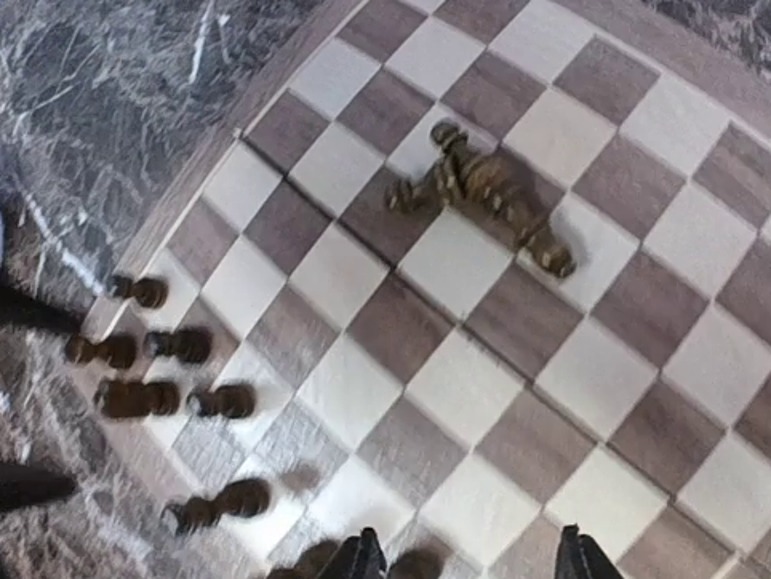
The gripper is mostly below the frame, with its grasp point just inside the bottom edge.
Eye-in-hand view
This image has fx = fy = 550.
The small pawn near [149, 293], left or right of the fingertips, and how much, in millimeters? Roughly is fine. left: 132 mm
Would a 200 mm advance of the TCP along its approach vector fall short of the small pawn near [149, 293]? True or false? false
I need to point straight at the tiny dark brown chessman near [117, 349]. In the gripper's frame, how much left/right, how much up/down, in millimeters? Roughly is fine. left: 150 mm and down: 25 mm
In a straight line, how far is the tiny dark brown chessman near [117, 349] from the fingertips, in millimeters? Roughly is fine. 186 mm
